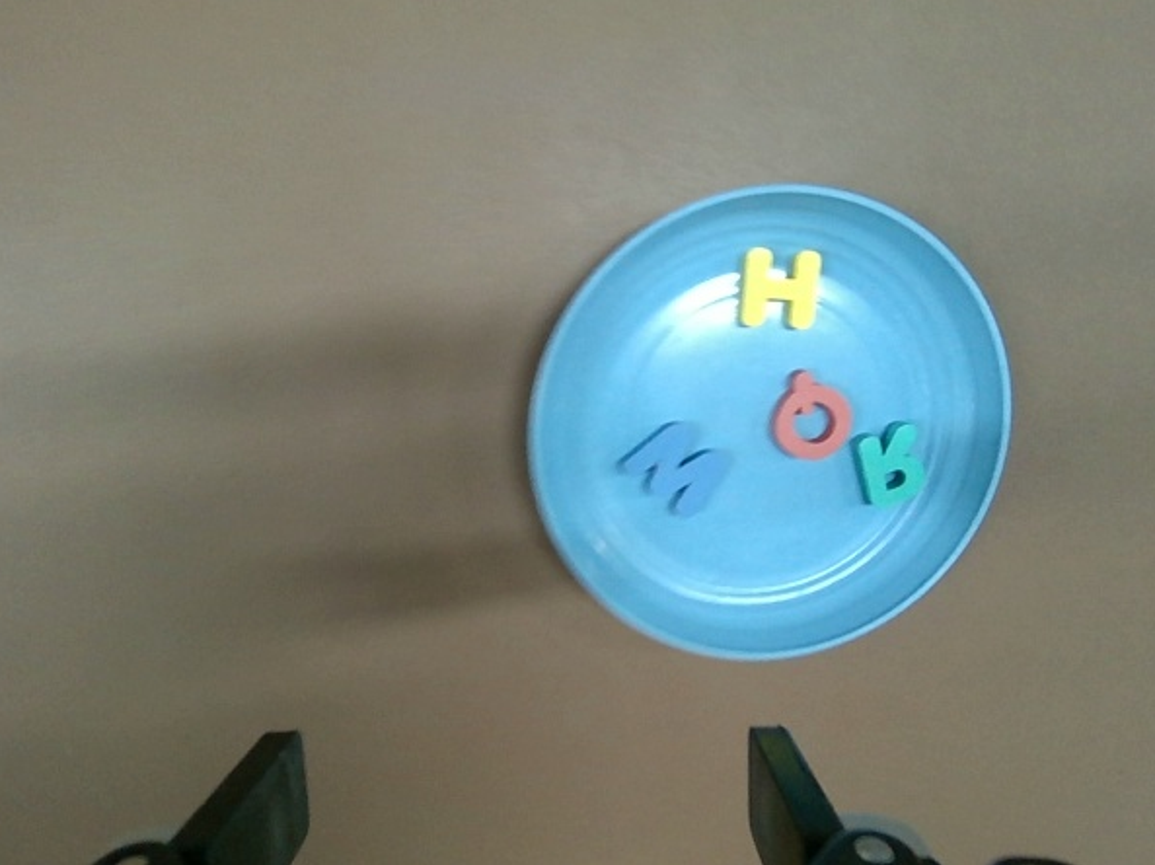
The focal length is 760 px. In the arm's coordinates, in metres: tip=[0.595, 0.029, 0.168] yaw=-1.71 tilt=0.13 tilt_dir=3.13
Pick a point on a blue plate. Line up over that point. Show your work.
Blue plate: at (754, 509)
Going straight down, the gripper lands at: (542, 520)
Error right in the picture ≈ 0.094 m
Error up in the picture ≈ -0.004 m
Picture right, in the arm's axes = (cos(yaw), sin(yaw)) = (cos(-1.71), sin(-1.71)) = (-0.139, -0.990)
Picture up, in the arm's axes = (-sin(yaw), cos(yaw)) = (0.990, -0.139)
Move = error right · picture right + error up · picture up = 0.094 · (-0.139, -0.990) + (-0.004) · (0.990, -0.139) = (-0.017, -0.093) m
Goal = tip + move = (0.595, 0.029) + (-0.017, -0.093) = (0.578, -0.064) m
Length of the move = √((-0.017)² + (-0.093)²) = 0.095 m
Lined up already (within 0.02 m)? 0.095 ≥ 0.02, so no
